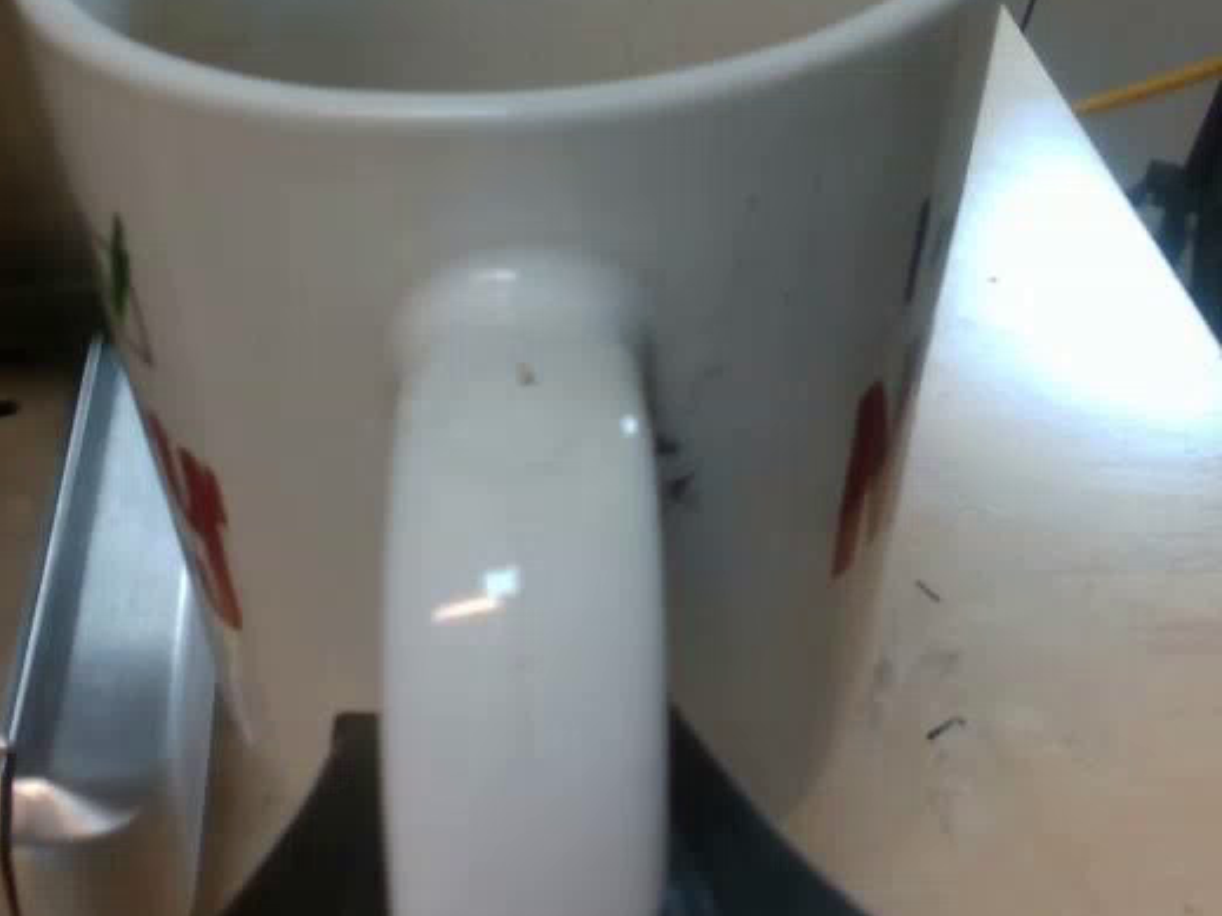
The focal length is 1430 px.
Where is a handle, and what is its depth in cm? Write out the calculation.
Pixel: (523, 556)
Edge pixels: (384, 638), (662, 638)
Apparent size = 662 - 384 = 278 px
Real size ≈ 1.7 cm
Distance = focal length × real size / apparent size = 1430 × 1.7 / 278 = 8.7 cm
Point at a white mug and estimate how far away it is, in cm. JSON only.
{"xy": [523, 215], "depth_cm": 10.3}
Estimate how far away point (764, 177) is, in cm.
10.9
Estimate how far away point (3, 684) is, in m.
0.24
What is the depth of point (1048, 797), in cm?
29.3
